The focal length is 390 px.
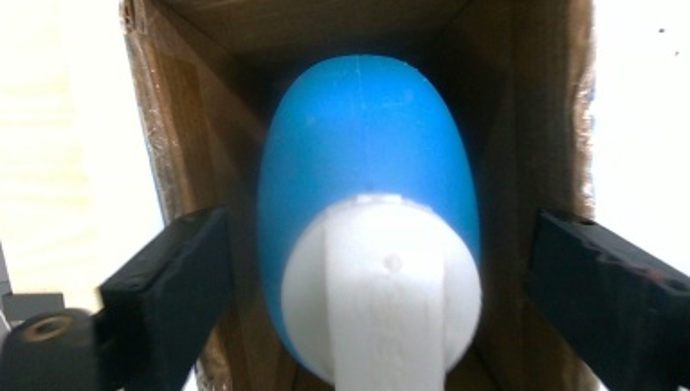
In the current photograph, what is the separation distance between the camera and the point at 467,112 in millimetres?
150

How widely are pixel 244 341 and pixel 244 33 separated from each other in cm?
9.9

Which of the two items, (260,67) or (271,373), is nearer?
(271,373)

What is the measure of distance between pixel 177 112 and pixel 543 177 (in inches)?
3.75

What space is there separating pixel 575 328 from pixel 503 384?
8.0 centimetres

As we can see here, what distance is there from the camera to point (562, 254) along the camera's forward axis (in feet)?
0.258

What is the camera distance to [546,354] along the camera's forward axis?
0.109 m

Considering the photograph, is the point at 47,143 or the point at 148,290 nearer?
the point at 148,290

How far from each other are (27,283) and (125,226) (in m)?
0.098

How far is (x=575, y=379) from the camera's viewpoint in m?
0.086

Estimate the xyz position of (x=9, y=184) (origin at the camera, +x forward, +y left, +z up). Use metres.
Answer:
(0.274, 0.239, 0.008)

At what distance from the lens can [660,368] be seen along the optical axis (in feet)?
0.202

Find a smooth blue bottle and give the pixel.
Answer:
[364, 155]

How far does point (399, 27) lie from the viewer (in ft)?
0.498

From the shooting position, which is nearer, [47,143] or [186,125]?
[186,125]

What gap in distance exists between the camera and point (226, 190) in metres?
0.117

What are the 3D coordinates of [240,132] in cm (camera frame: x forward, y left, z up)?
(14.7, 3.9, 2.4)

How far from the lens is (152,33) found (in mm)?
88
